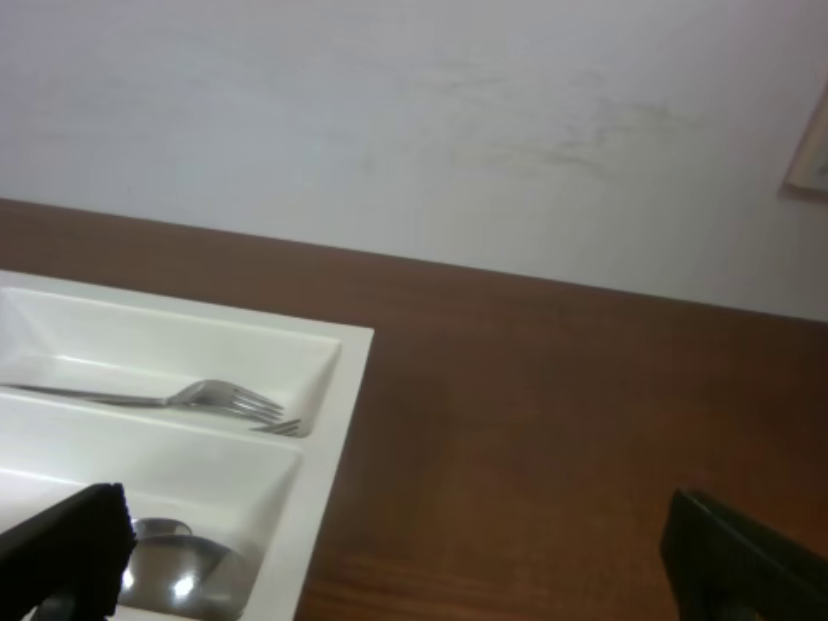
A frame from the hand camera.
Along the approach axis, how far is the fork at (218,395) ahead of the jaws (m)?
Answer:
0.233 meters
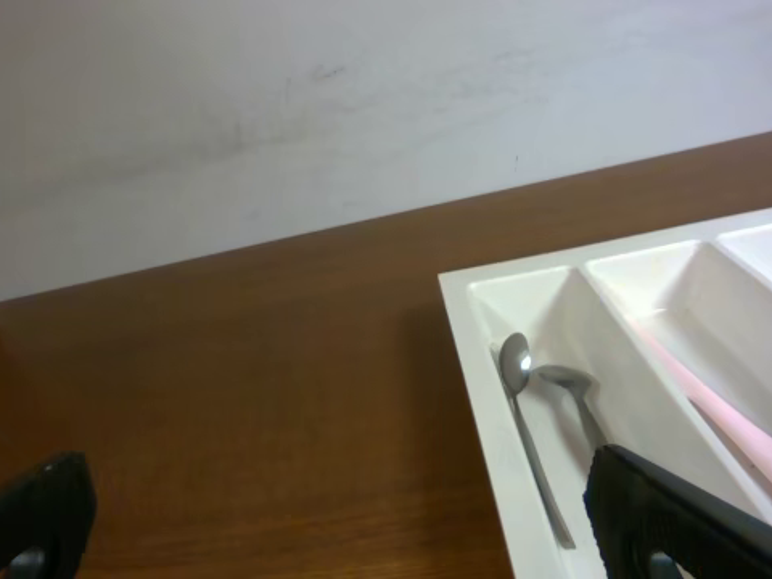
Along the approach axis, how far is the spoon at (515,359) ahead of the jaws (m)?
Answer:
0.204 meters
